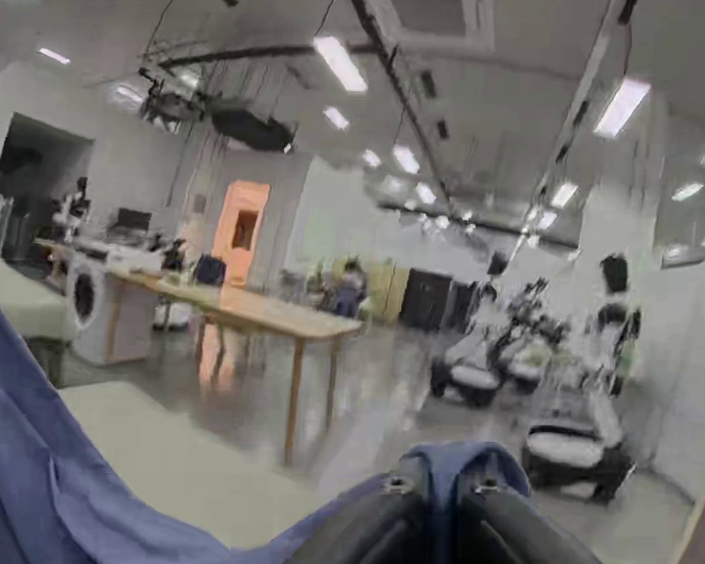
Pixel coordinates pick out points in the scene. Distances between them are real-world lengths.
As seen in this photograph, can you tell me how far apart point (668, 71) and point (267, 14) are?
6686 millimetres

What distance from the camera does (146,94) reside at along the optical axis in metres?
6.509

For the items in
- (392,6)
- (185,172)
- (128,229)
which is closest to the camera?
(392,6)

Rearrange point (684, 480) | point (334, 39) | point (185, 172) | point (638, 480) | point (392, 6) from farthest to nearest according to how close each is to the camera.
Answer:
point (185, 172), point (334, 39), point (392, 6), point (638, 480), point (684, 480)

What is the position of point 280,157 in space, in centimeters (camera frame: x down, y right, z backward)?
(-252.4, -155.7, -754.0)

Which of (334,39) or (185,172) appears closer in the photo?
(334,39)

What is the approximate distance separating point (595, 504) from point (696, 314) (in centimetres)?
169.8

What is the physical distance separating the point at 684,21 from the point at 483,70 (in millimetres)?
3650

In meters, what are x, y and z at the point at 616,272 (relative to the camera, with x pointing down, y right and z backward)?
(-0.080, 1.625, -1.942)

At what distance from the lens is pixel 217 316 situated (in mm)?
1965

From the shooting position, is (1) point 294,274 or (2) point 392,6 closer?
(2) point 392,6

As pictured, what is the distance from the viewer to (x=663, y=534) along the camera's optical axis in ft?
4.101

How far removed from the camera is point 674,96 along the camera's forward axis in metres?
4.079

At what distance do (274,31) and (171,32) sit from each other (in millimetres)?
2560

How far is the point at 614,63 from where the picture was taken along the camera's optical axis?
13.689 ft

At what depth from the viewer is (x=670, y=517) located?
140.2cm

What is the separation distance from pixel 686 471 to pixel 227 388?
3541 mm

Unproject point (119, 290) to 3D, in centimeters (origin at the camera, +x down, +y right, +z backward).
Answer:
(3.6, -172.9, -249.3)

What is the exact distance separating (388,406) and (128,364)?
7.375 ft

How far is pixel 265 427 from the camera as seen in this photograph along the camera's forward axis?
2344mm

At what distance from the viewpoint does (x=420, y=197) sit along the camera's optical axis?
27.364ft

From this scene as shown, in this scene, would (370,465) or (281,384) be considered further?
(281,384)

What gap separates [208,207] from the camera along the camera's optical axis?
7964 mm
